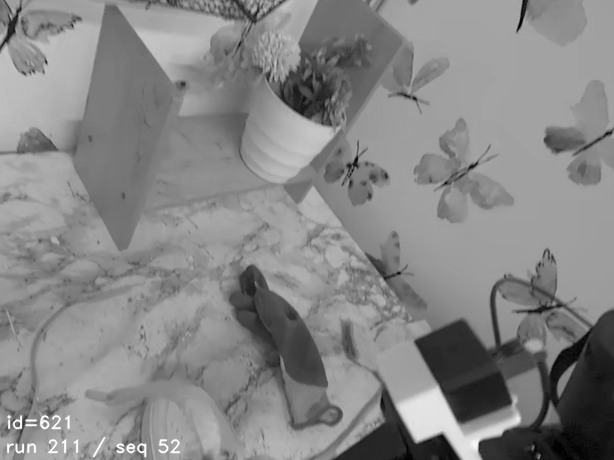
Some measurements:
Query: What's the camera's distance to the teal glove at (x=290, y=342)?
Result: 53.6 cm
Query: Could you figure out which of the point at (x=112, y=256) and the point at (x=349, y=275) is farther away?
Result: The point at (x=349, y=275)
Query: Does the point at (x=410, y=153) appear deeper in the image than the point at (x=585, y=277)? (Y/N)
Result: Y
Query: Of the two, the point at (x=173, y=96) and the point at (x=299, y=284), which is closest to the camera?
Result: The point at (x=173, y=96)
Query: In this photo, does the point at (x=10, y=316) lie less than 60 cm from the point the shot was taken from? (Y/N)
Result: Y
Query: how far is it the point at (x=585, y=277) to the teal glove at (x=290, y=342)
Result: 41.9 cm
